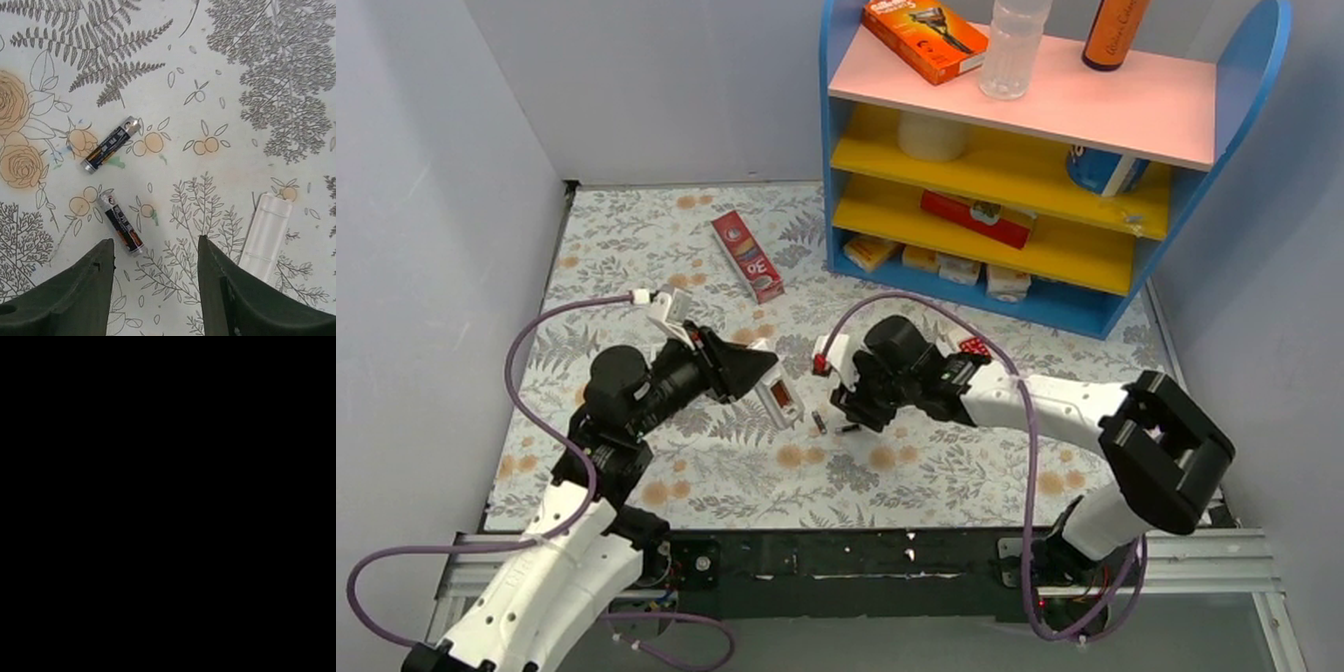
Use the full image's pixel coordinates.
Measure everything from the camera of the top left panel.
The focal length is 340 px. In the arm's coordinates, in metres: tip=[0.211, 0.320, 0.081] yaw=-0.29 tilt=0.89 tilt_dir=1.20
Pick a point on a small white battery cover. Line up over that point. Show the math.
Small white battery cover: pixel (266, 237)
Spot straight below the gripper: (147, 234)
Error right in the picture ≈ 0.077 m
Error up in the picture ≈ -0.003 m
Picture right, in the arm's axes = (cos(yaw), sin(yaw)) = (cos(-0.29), sin(-0.29)) = (0.958, -0.286)
Picture up, in the arm's axes = (-sin(yaw), cos(yaw)) = (0.286, 0.958)
Move = error right * picture right + error up * picture up = 0.077 * (0.958, -0.286) + (-0.003) * (0.286, 0.958) = (0.073, -0.025) m
New position = tip + move = (0.211, 0.320) + (0.073, -0.025) = (0.284, 0.295) m
Distance to move = sqrt(0.073^2 + (-0.025)^2) = 0.077 m
Lined up before moving (within 0.02 m)? 0.077 >= 0.02, so no
